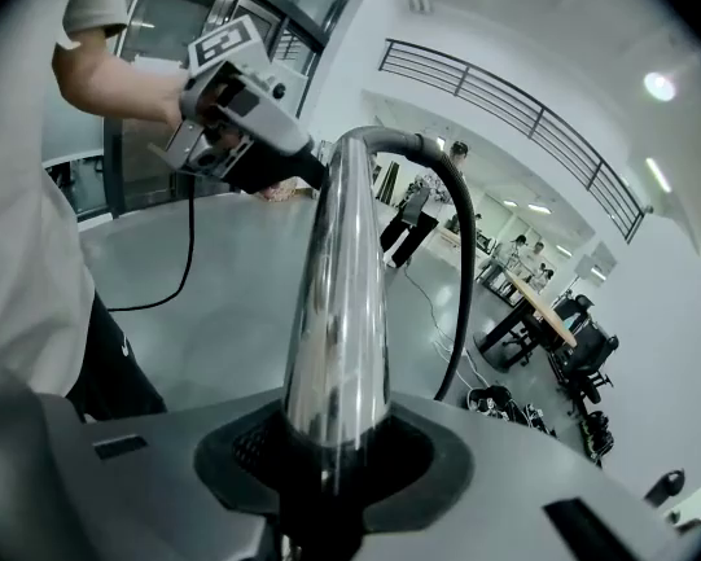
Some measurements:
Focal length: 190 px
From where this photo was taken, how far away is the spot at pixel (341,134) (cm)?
350.5
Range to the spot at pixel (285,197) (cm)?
299.8
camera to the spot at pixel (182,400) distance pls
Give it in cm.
59.0
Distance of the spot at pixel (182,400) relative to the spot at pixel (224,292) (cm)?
73.9
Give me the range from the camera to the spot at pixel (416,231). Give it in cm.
219.9
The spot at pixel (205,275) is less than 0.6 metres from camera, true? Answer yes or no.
No.
